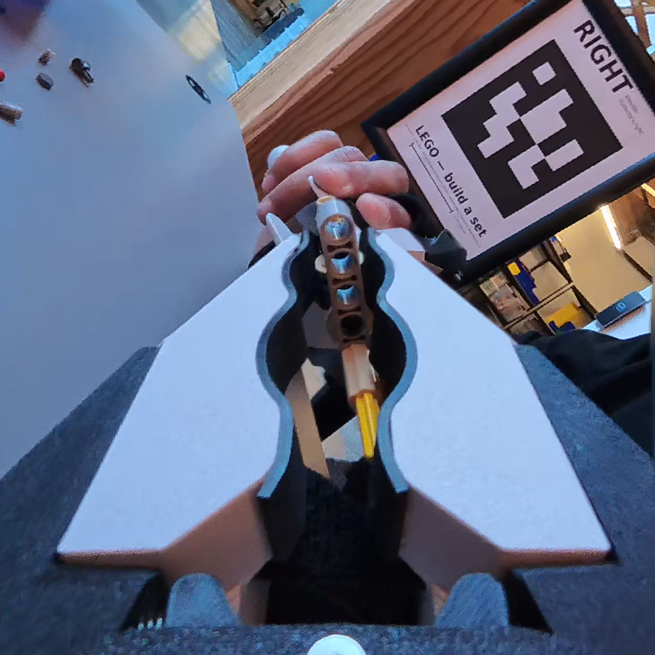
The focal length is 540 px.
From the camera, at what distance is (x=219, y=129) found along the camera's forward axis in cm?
51.4

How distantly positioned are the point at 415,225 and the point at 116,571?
0.20 metres

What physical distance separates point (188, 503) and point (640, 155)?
666 mm

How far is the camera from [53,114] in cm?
26.6

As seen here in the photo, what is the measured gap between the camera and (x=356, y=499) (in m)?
0.29

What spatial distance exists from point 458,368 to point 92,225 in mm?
201

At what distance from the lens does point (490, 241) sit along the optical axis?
0.65 meters

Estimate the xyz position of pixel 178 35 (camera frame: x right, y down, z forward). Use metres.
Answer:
(-1.119, -2.246, 4.059)

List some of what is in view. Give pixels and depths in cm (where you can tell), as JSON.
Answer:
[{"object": "framed marker card", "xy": [522, 128], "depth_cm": 61.8}, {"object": "small lego assembly", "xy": [345, 298], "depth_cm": 13.2}, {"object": "yellow axle", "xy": [367, 420]}]

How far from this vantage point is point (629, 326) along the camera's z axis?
3.00 meters

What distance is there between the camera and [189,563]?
0.07m

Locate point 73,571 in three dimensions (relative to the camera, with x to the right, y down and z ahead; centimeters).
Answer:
(-2.9, 2.8, 6.5)

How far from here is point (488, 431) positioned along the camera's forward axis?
0.08 m

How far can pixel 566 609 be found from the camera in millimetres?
59
